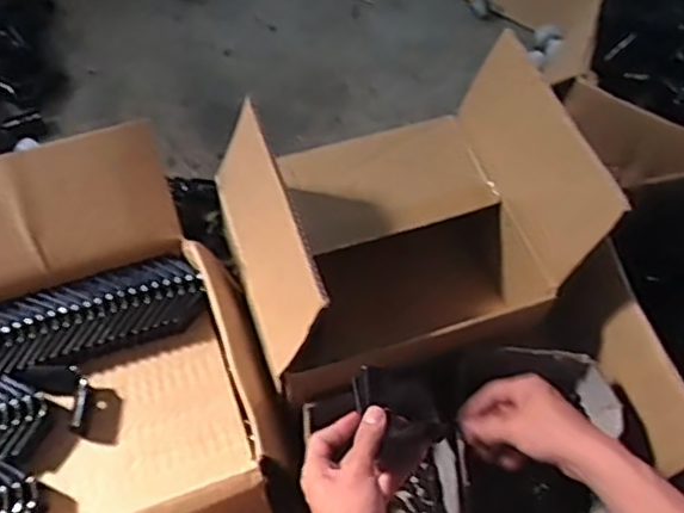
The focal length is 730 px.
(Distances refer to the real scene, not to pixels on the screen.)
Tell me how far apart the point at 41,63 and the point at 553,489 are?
3.004 ft

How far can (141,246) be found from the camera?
31.55 inches

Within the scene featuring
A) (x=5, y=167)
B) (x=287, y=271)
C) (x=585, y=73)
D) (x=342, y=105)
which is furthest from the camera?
(x=342, y=105)

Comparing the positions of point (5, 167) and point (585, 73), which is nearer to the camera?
point (5, 167)

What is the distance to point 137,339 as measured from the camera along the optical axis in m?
0.795

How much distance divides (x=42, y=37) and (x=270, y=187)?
628mm

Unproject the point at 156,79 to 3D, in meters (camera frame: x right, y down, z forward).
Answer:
(-0.267, -0.255, 1.038)

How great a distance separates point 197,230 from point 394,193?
27.7cm

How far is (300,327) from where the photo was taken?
65.5 cm

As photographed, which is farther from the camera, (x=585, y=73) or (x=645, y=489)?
(x=585, y=73)

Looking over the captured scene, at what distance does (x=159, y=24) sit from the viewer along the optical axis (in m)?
1.146

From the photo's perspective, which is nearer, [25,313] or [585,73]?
[25,313]

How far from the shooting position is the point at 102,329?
766 millimetres

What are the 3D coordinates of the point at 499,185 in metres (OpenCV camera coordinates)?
(0.181, -0.082, 0.838)

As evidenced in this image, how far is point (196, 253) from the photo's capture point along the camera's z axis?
80.0 cm

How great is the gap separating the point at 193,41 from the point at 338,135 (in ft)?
0.938

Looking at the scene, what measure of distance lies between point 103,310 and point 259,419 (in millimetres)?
212

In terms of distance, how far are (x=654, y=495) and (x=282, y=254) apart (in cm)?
35.6

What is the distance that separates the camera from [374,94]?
1.120 metres

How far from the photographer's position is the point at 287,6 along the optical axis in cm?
118.4

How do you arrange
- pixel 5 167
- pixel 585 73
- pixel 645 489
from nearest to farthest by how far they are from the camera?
pixel 645 489, pixel 5 167, pixel 585 73

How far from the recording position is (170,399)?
0.761m

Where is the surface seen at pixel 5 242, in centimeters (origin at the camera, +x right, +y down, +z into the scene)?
(-35.5, -1.4, 75.5)
